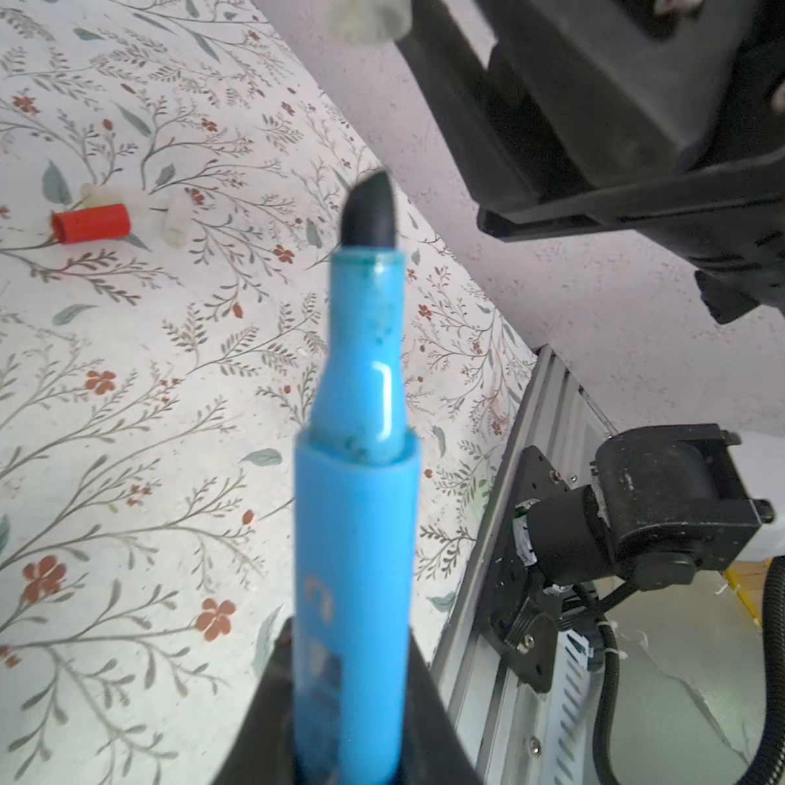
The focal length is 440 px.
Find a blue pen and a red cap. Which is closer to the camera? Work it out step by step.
Blue pen: pixel (379, 543), depth ≈ 5.0 cm
Red cap: pixel (99, 222), depth ≈ 25.1 cm
Comparison: 5.0 < 25.1
Closer to the camera: blue pen
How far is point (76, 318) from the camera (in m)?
0.23
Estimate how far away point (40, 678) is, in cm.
16.5
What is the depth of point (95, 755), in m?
0.16
